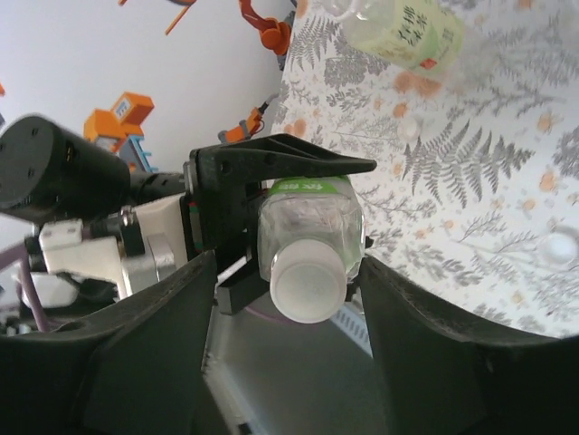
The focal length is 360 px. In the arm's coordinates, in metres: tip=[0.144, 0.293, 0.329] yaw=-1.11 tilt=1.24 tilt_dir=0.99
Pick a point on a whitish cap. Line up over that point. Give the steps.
Whitish cap: at (308, 288)
Where the gripper would land: (287, 261)
Offset right in the picture ≈ 0.011 m
Offset up in the picture ≈ -0.010 m
Picture right, in the arm's axes = (cos(yaw), sin(yaw)) = (cos(-1.11), sin(-1.11)) = (0.445, -0.896)
Picture up, in the arm's axes = (-sin(yaw), cos(yaw)) = (0.896, 0.445)
Move = offset right × picture right + offset up × picture up = 0.011 × (0.445, -0.896) + (-0.010) × (0.896, 0.445) = (-0.004, -0.014) m
Target = tip + move = (0.144, 0.293) + (-0.004, -0.014) = (0.140, 0.279) m
Distance to move = √((-0.004)² + (-0.014)²) = 0.015 m
Lined up already (within 0.02 m)? 0.015 < 0.02, so yes
